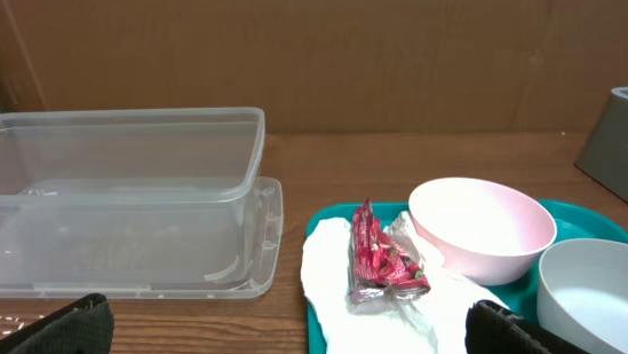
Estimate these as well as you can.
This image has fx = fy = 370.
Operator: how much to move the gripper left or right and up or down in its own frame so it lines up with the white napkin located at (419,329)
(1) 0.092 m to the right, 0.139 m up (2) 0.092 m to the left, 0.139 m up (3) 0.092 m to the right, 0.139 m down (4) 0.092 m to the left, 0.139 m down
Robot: 3
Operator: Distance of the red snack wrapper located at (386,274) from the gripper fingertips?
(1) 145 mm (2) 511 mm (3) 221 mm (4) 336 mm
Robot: 3
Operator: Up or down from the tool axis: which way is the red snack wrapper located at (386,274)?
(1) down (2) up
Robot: 1
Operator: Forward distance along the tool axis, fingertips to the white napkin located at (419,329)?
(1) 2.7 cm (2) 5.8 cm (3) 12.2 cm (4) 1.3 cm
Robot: 3
